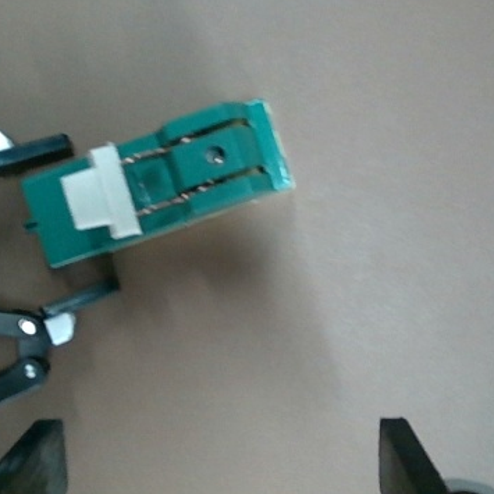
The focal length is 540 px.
Q: Looking through the wrist camera, do I go up or down to face the narrow green rectangular load switch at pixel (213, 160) head-on?
[A] up
[B] down
A: A
Q: How far to go forward till I'm level with the narrow green rectangular load switch?
[A] 0.041m
[B] 0.151m
[C] 0.078m
A: C
Q: Tell me the sideways distance I'd have to cover to line up with the narrow green rectangular load switch. (Unit: metres)
A: left by 0.006m
